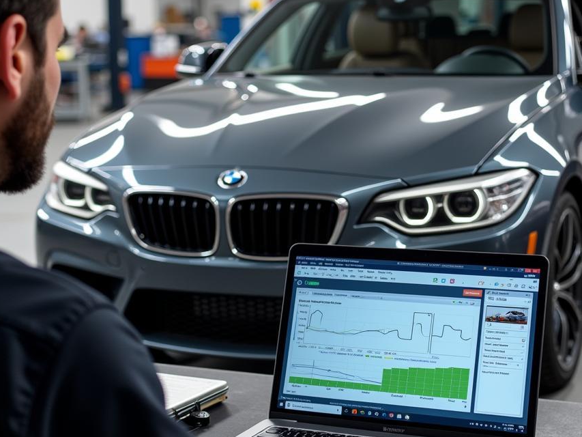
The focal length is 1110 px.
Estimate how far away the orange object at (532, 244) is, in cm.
317.0
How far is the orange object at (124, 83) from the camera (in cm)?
1476.6
